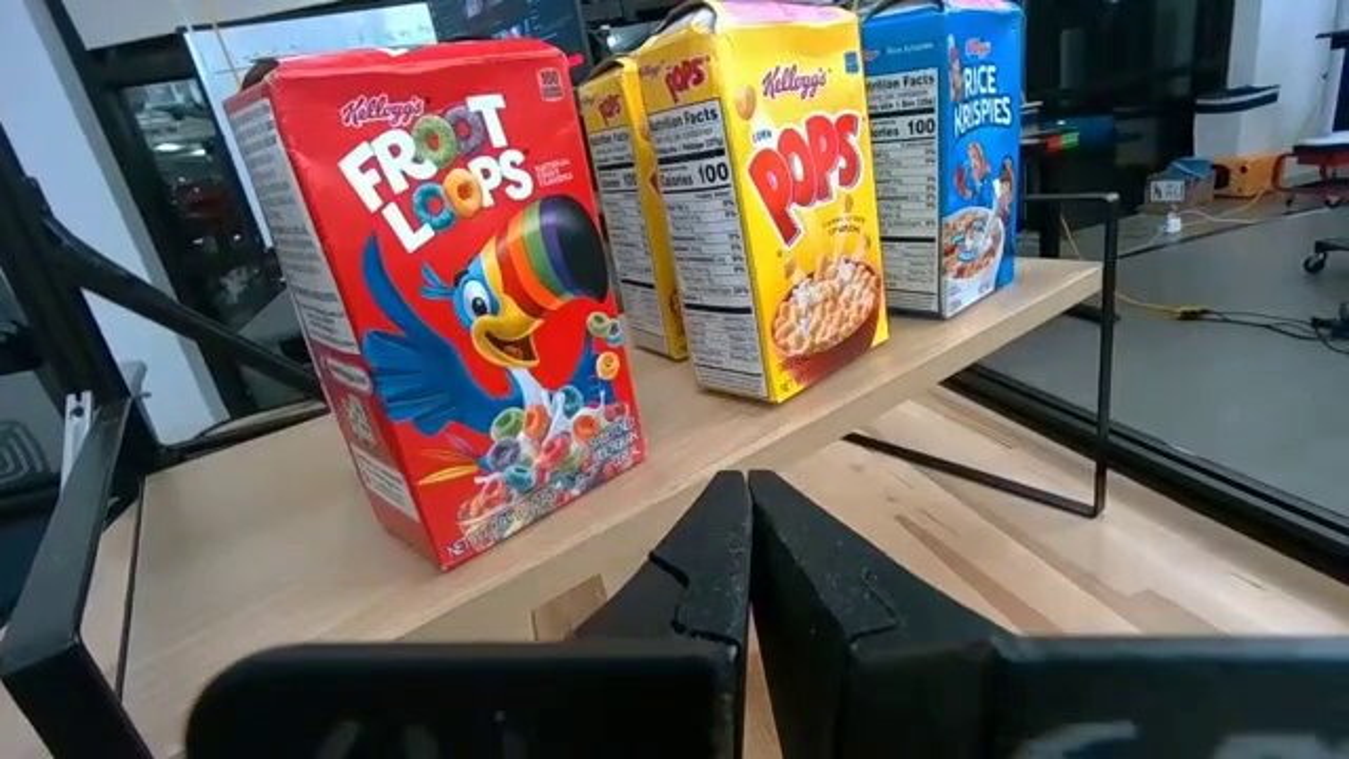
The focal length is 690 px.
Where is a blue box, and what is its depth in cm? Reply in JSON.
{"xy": [939, 45], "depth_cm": 25.3}
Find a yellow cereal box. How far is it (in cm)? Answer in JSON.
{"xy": [747, 64], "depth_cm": 20.9}
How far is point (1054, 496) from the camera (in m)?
0.408
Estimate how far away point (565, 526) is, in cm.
18.8
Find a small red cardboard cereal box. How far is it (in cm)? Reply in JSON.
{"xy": [414, 148], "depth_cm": 15.3}
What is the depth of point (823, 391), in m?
0.245
